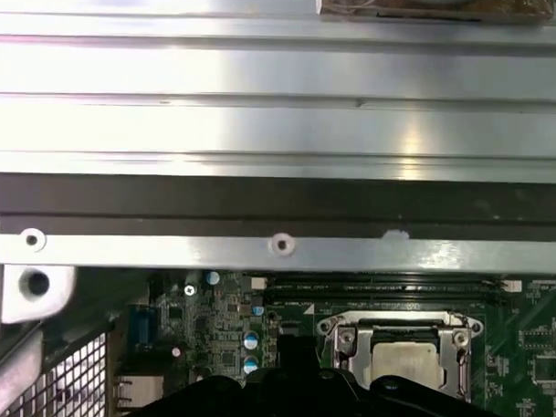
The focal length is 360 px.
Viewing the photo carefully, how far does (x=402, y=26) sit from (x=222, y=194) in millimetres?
240

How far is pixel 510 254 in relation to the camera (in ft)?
0.24

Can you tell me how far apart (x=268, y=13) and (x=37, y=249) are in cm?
23.2

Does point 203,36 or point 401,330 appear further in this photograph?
point 203,36

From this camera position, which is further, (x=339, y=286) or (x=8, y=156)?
(x=8, y=156)

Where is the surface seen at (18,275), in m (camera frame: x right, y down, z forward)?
(-0.053, 0.014, 0.072)

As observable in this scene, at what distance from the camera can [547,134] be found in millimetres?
259

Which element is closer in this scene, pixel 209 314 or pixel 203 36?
pixel 209 314

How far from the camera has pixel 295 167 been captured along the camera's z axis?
254mm

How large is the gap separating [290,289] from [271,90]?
134mm

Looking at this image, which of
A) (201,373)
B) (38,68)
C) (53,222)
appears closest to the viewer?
(53,222)

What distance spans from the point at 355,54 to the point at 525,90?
0.404ft

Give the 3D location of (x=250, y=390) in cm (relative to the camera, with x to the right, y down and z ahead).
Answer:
(-0.8, 5.5, 10.9)

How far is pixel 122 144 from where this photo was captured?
0.801ft

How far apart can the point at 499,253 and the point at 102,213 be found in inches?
3.17

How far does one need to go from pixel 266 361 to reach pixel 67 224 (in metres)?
0.17

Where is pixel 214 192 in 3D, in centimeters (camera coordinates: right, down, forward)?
(-1.3, -0.3, 7.2)

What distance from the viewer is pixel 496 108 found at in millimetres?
257

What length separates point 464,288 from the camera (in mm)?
222

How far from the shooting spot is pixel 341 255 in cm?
7.3

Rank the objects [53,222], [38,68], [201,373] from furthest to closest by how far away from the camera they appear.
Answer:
[38,68] > [201,373] > [53,222]

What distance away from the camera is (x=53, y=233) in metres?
0.07

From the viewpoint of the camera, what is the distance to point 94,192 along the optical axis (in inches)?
2.79
